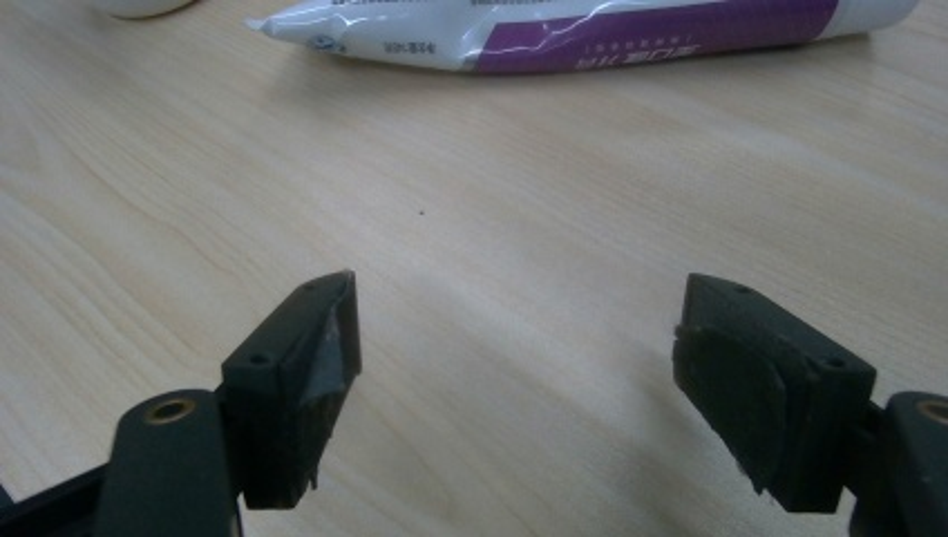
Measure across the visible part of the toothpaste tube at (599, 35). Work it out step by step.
Real size ≈ 17.5 cm
Edges: (271, 35), (830, 35)
Apparent size = 830 - 271 = 559 px
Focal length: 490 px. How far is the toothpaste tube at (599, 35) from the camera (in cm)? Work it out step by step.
Distance from the camera = focal length · real size / apparent size = 490 · 17.5 / 559 = 15.3 cm
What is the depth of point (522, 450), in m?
0.115
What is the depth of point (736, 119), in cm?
14.8
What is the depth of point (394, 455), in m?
0.118
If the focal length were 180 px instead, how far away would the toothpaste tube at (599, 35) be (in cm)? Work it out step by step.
Distance from the camera = focal length · real size / apparent size = 180 · 17.5 / 559 = 5.6 cm
